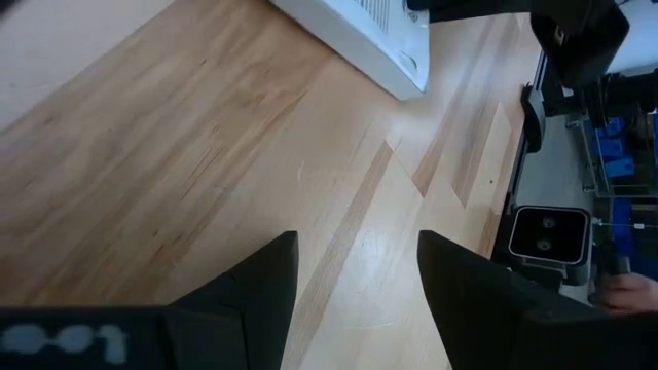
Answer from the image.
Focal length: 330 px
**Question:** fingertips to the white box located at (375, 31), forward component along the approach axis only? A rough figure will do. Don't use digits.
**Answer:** four centimetres

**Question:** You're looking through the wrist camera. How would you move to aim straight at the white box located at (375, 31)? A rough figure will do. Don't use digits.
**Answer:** right: one centimetre, up: seven centimetres

